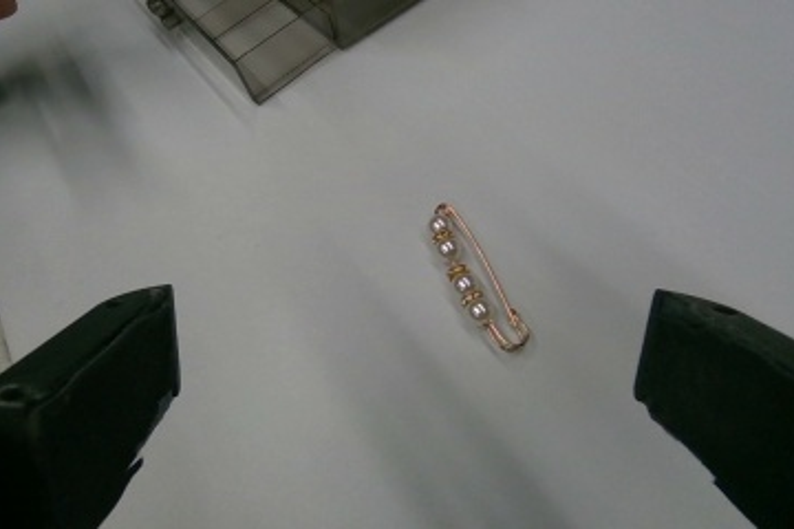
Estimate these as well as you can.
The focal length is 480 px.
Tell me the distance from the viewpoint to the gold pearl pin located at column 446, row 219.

~0.219 m.

